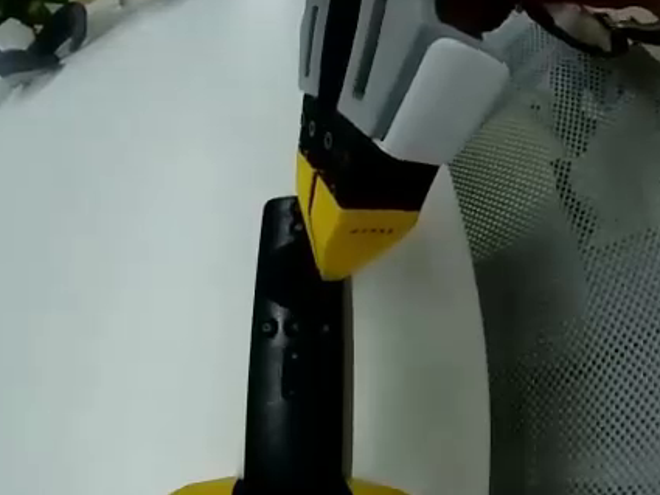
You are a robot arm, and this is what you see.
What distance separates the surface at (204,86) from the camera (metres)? 0.235 metres
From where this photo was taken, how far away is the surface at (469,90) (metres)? 0.055 metres
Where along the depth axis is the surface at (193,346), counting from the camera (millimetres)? 132 millimetres
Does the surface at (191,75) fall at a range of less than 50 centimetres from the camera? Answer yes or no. yes
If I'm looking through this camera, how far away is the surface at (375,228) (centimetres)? 9.6 centimetres
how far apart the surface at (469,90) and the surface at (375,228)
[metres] 0.051 metres
